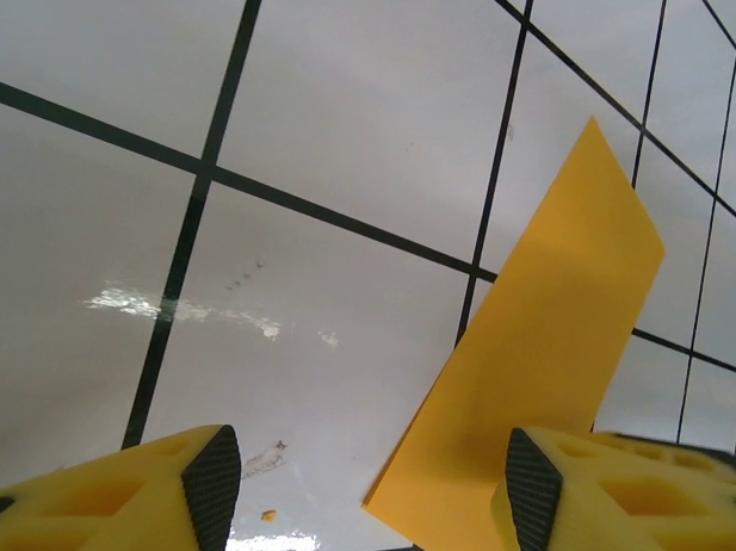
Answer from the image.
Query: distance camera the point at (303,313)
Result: ~0.133 m
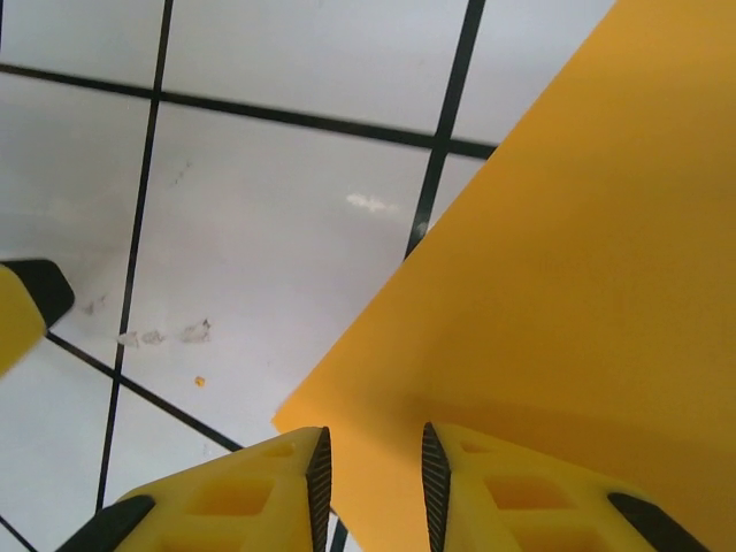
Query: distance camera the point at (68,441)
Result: ~0.183 m
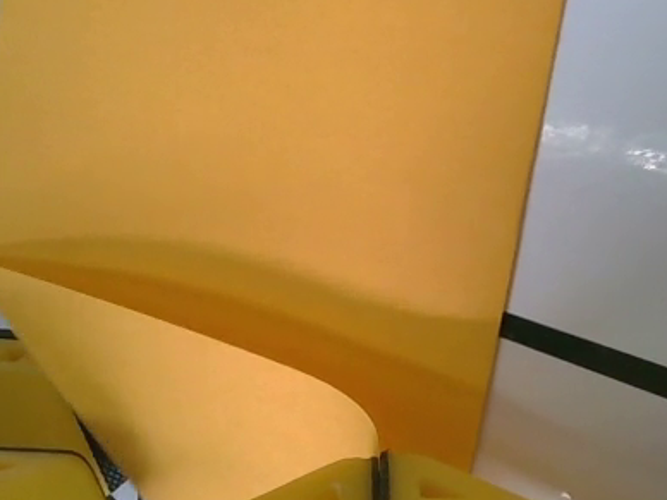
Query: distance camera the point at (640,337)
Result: ~0.083 m
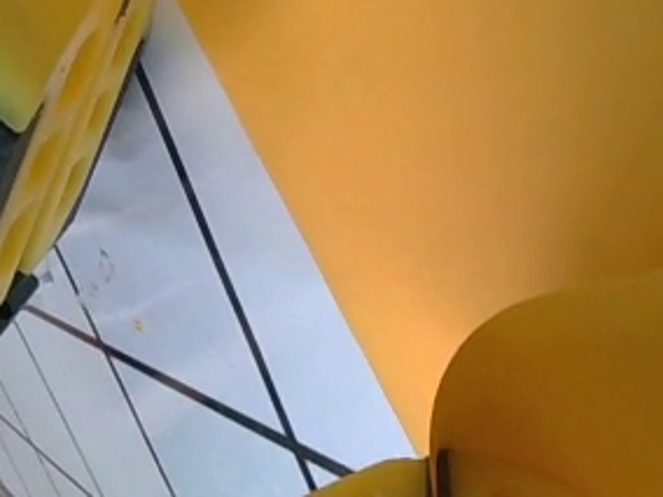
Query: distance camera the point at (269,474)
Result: ~0.203 m
